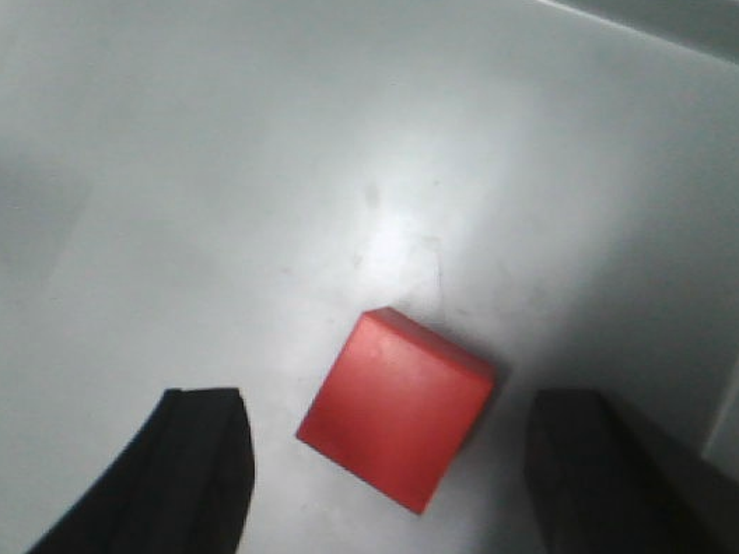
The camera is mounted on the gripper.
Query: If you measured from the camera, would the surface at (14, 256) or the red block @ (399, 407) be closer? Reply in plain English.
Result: Weighing the surface at (14, 256) against the red block @ (399, 407) for camera distance, the nearer is the red block @ (399, 407).
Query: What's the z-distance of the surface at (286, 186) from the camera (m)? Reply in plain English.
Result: The surface at (286, 186) is at a depth of 0.202 m.
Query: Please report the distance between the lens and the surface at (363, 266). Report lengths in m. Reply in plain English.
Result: In camera coordinates, the surface at (363, 266) has a depth of 0.198 m.
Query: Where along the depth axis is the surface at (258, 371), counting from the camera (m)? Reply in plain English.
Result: Relative to the camera, the surface at (258, 371) sits at a depth of 0.206 m.
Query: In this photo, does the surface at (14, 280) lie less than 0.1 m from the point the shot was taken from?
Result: no
